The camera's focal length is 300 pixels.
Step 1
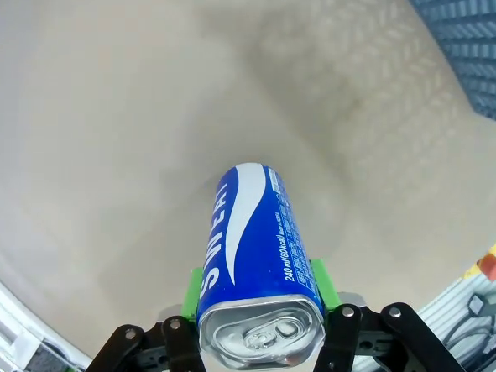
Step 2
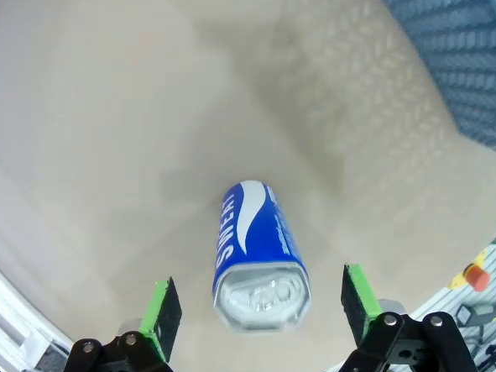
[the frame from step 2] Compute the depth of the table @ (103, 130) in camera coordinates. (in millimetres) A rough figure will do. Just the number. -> 245
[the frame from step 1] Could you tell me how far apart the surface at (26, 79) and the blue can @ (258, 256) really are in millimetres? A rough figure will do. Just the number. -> 246
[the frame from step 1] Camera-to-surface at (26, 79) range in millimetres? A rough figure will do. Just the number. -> 203
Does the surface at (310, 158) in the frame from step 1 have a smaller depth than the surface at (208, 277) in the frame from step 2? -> yep
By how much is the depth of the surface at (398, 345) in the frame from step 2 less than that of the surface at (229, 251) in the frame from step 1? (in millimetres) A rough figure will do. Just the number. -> 37
